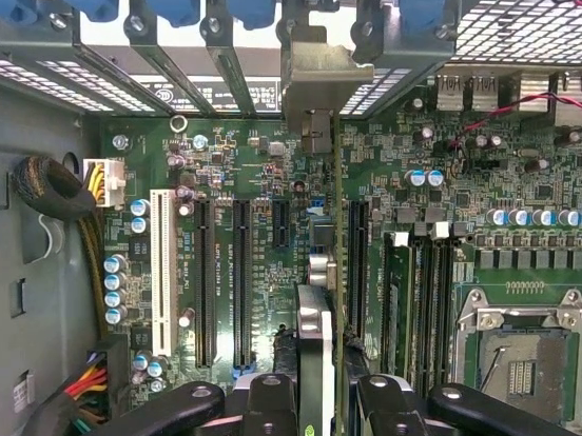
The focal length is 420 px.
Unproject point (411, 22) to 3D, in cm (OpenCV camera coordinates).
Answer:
(3.1, -5.0, 10.5)

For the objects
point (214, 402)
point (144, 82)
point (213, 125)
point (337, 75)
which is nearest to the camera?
point (214, 402)

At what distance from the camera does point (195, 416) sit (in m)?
0.09

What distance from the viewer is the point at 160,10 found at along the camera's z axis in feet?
0.33

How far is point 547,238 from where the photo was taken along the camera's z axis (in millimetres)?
226

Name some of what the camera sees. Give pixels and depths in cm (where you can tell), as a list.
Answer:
- small capacitors (423,177): 21.6 cm
- motherboard (266,173): 22.1 cm
- gpu (317,325)

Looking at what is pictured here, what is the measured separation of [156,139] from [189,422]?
16.3cm

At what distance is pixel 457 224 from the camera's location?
209 millimetres

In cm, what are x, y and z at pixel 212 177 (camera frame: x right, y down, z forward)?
(-4.2, -2.1, 22.1)

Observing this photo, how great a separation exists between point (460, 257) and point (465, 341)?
0.156 feet

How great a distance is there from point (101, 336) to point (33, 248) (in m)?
0.07

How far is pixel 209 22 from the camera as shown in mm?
109

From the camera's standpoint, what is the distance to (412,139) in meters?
0.22

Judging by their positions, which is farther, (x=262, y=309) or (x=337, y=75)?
(x=262, y=309)

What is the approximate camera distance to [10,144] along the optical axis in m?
0.16

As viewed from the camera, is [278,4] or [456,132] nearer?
[278,4]

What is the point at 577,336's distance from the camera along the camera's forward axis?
23.0 centimetres

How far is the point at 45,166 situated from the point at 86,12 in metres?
0.08
